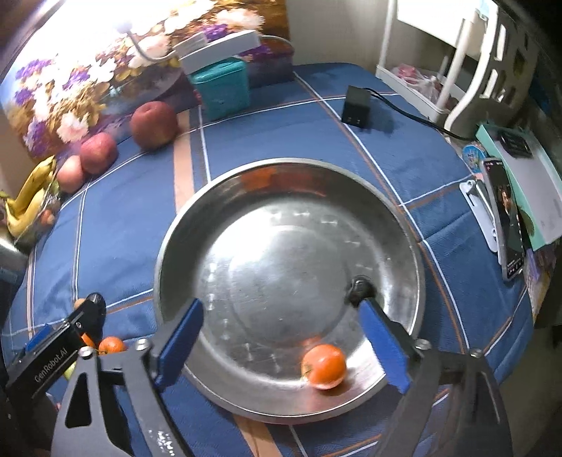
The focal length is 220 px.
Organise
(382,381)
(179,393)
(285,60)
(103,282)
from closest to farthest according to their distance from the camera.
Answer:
(382,381) < (179,393) < (103,282) < (285,60)

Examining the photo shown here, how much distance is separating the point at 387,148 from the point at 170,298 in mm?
313

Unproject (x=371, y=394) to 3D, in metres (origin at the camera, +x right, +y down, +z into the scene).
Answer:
(0.068, 0.114, 0.120)

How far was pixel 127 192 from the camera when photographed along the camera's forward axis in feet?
0.798

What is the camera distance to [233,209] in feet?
0.700

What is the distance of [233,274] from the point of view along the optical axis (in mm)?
197

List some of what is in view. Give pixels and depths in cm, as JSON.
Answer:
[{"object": "wide round stainless-steel dish", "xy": [224, 197], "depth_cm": 20.5}, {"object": "single orange tangerine", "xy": [324, 365], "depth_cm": 12.8}]

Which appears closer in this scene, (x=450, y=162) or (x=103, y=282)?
(x=103, y=282)

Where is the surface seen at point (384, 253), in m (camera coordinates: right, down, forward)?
(0.099, 0.012, 0.188)

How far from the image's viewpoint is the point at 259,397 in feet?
0.453

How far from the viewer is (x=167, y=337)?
0.241 ft

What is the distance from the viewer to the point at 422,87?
30.6 cm

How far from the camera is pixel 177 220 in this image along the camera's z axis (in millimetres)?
185

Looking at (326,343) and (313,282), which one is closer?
(326,343)

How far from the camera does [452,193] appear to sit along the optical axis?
0.221 m

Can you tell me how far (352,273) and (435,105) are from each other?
41.6cm

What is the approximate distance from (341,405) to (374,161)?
0.263 m

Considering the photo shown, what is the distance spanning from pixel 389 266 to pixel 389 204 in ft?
0.190
